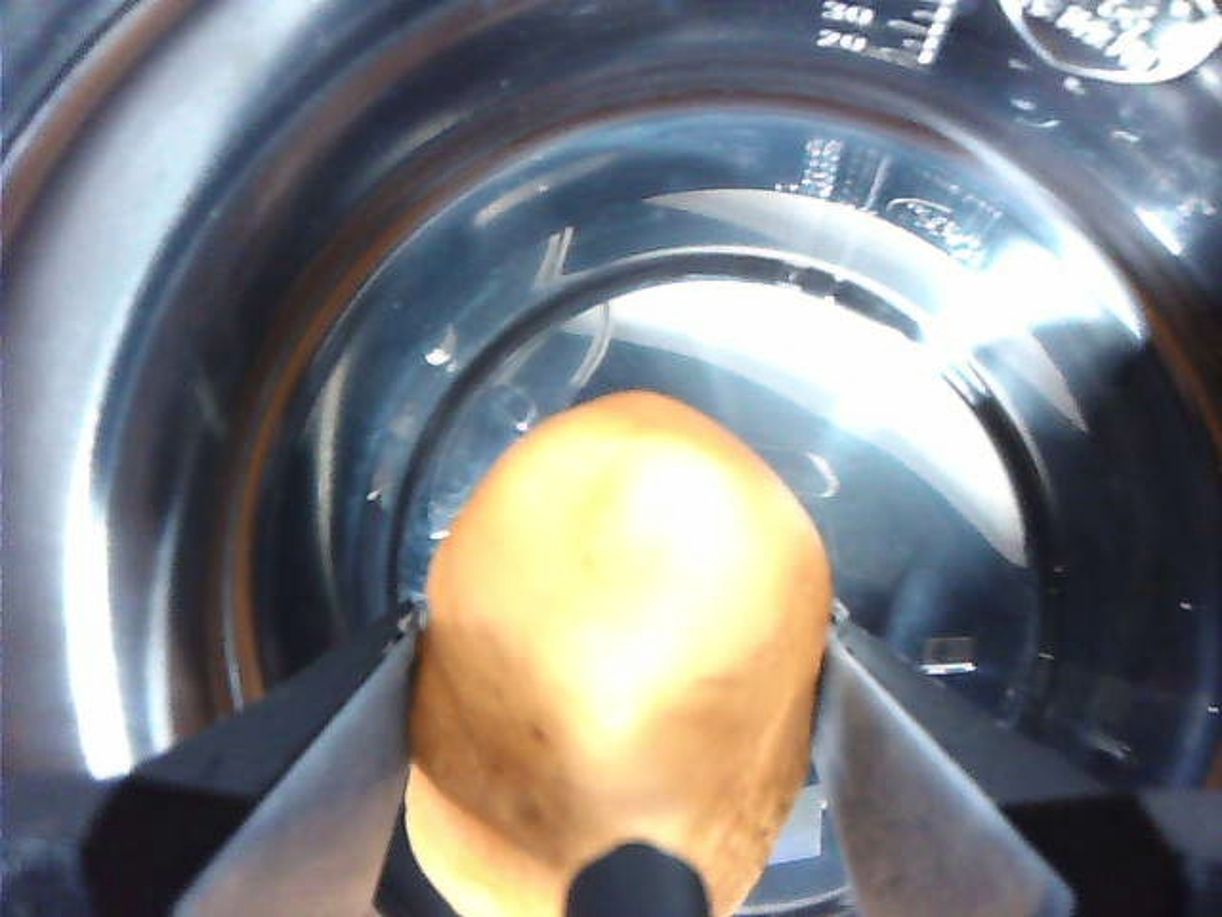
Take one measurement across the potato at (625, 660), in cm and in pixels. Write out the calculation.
True size ≈ 5.4 cm
Edge pixels: (417, 641), (817, 678)
Size in the image = √((817 - 417)² + (678 - 641)²) = 402 px
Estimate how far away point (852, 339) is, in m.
0.20
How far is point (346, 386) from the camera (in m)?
0.17
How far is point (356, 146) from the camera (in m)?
0.14
